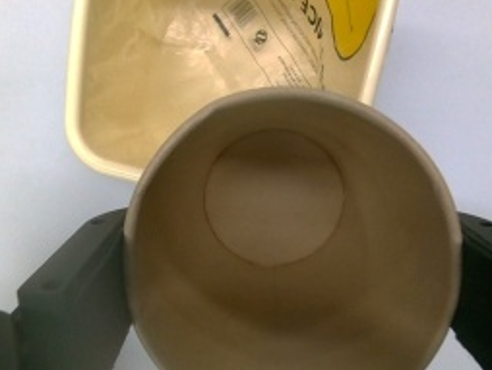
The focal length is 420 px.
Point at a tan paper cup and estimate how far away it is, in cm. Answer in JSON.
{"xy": [295, 239], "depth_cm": 16.1}
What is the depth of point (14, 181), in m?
0.369
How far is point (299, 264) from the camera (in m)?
0.160
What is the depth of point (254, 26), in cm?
33.8
